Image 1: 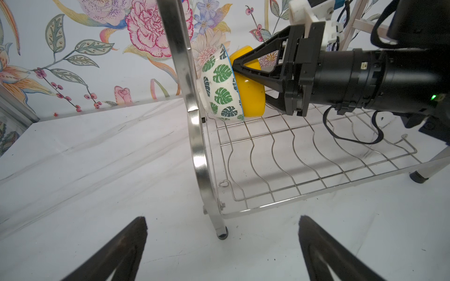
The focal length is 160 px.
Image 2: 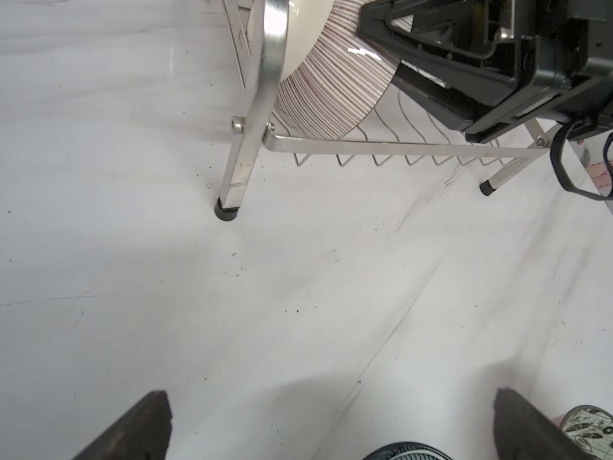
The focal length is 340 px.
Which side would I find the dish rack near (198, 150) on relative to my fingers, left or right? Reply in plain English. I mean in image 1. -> Left for the dish rack near (198, 150).
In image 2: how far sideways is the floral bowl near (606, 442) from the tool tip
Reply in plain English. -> 20.3 centimeters right, approximately.
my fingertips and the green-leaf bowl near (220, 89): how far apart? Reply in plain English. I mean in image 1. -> 16.7 centimeters from the fingertips.
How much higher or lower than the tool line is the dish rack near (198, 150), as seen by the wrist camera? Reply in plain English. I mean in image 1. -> About 1.9 centimeters up.
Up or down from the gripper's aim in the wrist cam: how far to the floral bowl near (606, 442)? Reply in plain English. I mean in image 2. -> 15.9 centimeters down.
